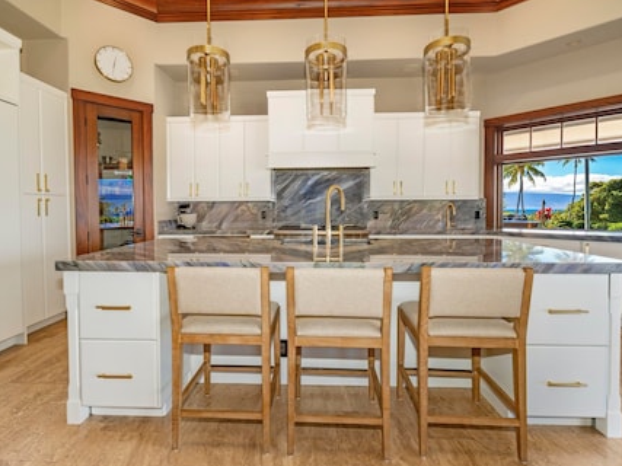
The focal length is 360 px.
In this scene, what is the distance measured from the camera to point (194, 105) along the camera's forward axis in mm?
2120

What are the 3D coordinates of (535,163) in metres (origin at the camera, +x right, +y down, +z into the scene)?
(2.64, -0.83, 4.33)

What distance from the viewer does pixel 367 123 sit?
4.06 metres

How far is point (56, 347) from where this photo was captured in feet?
9.40

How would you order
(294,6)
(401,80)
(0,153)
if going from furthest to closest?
(401,80) → (294,6) → (0,153)

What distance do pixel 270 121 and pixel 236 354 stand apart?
2.69 meters

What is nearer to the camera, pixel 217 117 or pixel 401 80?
pixel 217 117

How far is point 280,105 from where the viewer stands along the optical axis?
4037 millimetres

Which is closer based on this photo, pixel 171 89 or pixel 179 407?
pixel 179 407

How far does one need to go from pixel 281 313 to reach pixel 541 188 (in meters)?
3.70

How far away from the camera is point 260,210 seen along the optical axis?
454cm

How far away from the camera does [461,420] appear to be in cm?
163

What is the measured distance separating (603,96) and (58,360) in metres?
5.45

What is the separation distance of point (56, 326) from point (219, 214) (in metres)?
2.04

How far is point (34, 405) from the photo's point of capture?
205cm

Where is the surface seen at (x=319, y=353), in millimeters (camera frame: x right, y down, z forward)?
(48, 745, 2312)

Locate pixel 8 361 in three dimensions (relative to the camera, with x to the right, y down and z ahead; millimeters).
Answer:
(-2194, 923, 2594)

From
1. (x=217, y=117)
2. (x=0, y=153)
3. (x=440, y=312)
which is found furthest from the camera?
(x=0, y=153)

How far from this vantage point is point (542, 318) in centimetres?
181

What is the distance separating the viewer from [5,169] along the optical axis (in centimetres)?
265

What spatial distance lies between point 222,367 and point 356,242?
1.11m

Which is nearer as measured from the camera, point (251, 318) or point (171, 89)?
point (251, 318)

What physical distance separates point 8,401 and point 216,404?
1.21 meters
